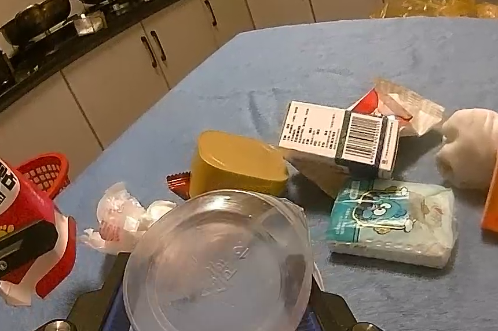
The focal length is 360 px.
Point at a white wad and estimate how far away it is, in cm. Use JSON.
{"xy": [475, 141], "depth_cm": 17.1}
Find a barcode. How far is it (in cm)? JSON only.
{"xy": [363, 137], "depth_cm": 20.5}
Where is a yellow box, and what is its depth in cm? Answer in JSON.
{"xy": [238, 164], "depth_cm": 22.7}
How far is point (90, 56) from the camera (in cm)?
105.4
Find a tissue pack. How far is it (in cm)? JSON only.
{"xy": [394, 227], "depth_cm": 17.6}
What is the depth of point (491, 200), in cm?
15.6
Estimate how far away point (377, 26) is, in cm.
47.9
